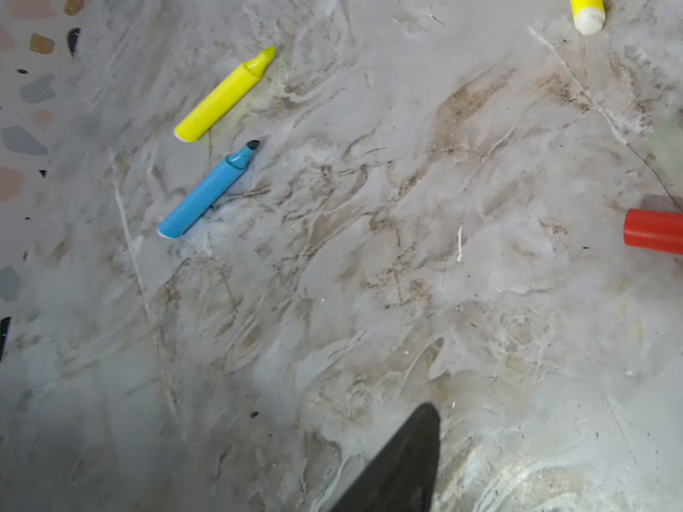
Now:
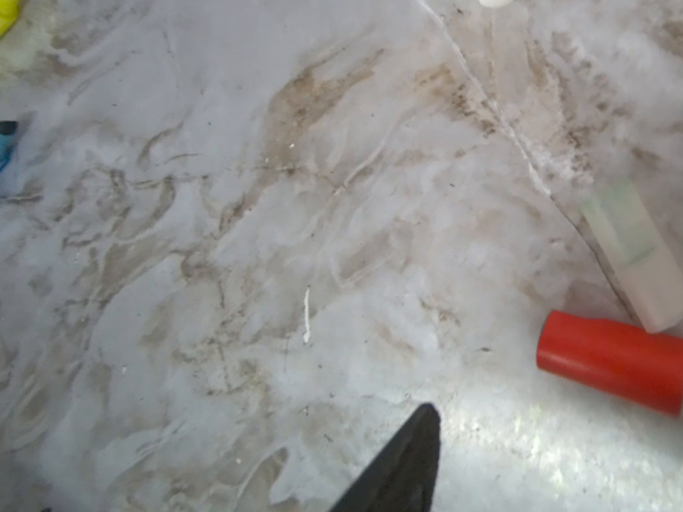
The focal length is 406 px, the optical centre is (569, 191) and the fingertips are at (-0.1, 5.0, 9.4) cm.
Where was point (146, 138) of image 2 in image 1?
[349, 142]
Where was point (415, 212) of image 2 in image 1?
[536, 165]
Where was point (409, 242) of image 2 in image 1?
[532, 185]
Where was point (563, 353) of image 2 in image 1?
[641, 229]
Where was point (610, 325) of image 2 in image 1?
[670, 213]
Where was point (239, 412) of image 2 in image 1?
[408, 317]
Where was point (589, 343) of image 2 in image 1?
[657, 221]
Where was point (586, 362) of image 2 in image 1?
[656, 233]
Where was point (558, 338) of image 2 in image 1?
[637, 221]
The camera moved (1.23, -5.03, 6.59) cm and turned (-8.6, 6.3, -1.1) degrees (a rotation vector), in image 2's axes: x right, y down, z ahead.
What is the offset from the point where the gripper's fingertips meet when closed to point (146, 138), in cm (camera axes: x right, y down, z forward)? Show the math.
Same point in image 1: (349, 142)
Lens distortion: small
Corrected for the turn = (349, 142) rotated by (8.6, -6.3, 1.1) degrees = (280, 67)
Shift in x = 280 - 146 = 134 px
Pixels from centre = 280 - 569 = -289 px
Depth = (focal length * move right - pixels from centre * move ahead) / shift = (406 * 1.23 - (-289) * 6.59) / 134 = (499.38 - (-1904.51)) / 134 = 2403.89 / 134 = 17.9 cm
Right of the camera = (x - centre x) * depth / focal length = (146 - 569) * 17.9 / 406 = -18.6 cm
Down from the camera = (y - centre y) * depth / focal length = (138 - 191) * 17.9 / 406 = -2.3 cm
Offset = (right, down, depth) - fingertips = (-18.6, -2.3, 17.9) - (-0.1, 5.0, 9.4) = (-18.5, -7.3, 8.5) cm
Is that point where the fingertips would close? no
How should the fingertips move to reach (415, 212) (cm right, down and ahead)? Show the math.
Same point in image 1: (536, 165)
Lens distortion: small
Corrected for the turn = (536, 165) rotated by (8.6, -6.3, 1.1) degrees = (490, 101)
Shift in y = 101 - 212 = -111 px
Pixels from centre = 101 - 191 = -90 px
Depth = (focal length * move down - pixels from centre * move ahead) / shift = (406 * (-5.03) - (-90) * 6.59) / (-111) = (-2042.18 - (-593.1)) / (-111) = -1449.08 / (-111) = 13.1 cm
Right of the camera = (x - centre x) * depth / focal length = (415 - 569) * 13.1 / 406 = -5.0 cm
Down from the camera = (y - centre y) * depth / focal length = (212 - 191) * 13.1 / 406 = 0.7 cm
Offset = (right, down, depth) - fingertips = (-5.0, 0.7, 13.1) - (-0.1, 5.0, 9.4) = (-4.9, -4.3, 3.7) cm
Is that point where the fingertips would close? no
